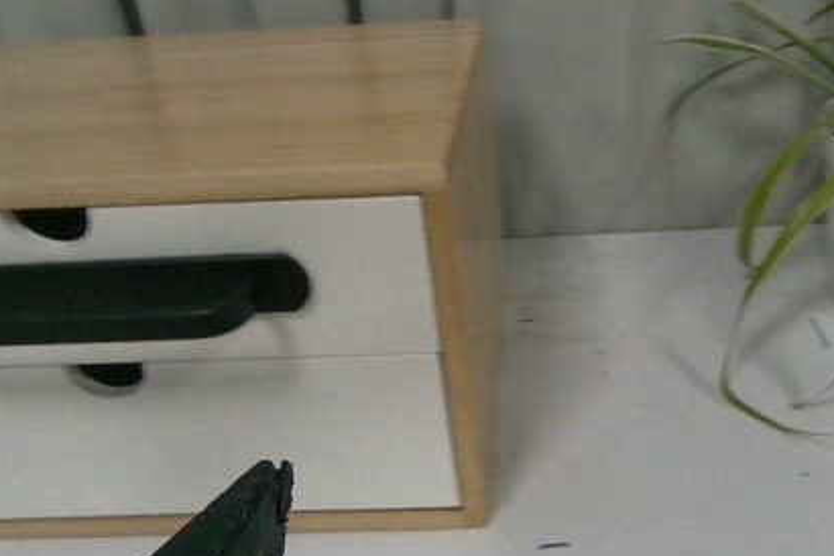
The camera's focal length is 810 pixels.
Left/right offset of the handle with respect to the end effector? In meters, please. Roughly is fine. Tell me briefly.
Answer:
0.20m to the left, more or less.
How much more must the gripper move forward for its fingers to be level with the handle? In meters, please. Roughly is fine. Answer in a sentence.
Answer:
That'd be 0.22m.
